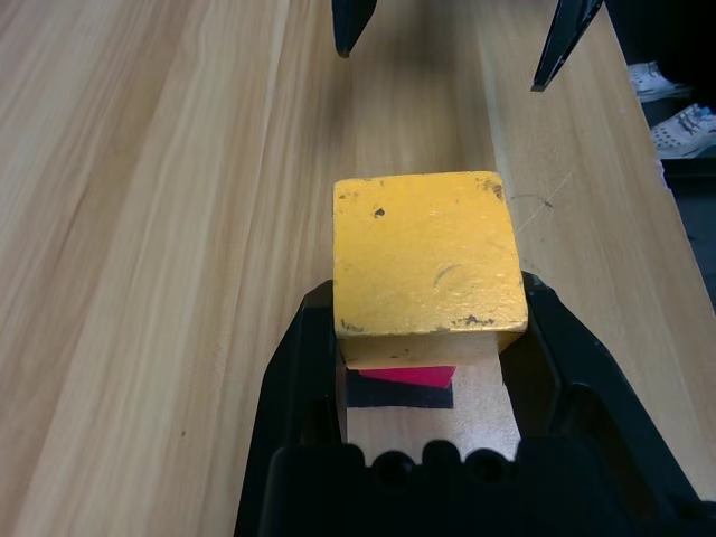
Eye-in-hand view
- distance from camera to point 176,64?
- 12.0 inches.
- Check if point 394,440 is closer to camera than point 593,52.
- Yes.
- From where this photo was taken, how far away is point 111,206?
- 10.0 inches.
